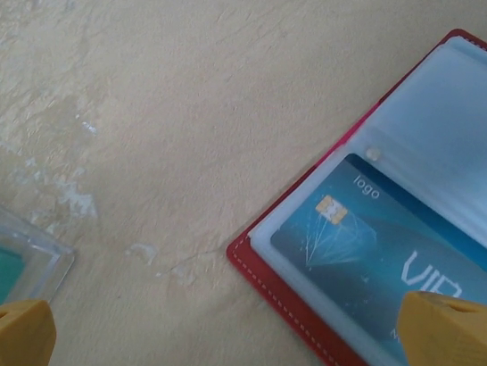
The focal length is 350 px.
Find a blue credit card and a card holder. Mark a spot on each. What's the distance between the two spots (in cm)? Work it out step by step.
Blue credit card: pixel (360, 238), depth ≈ 13.9 cm
Card holder: pixel (433, 136), depth ≈ 15.1 cm
Offset in the image plane ≈ 5.7 cm
Depth offset = 15.1 − 13.9 = 1.2 cm
Straight-line distance = √(offset in the image plane² + depth offset²) = √(5.7² + 1.2²) = 5.8 cm
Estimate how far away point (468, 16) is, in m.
0.176
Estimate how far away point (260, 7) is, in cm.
20.1
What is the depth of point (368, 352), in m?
0.126
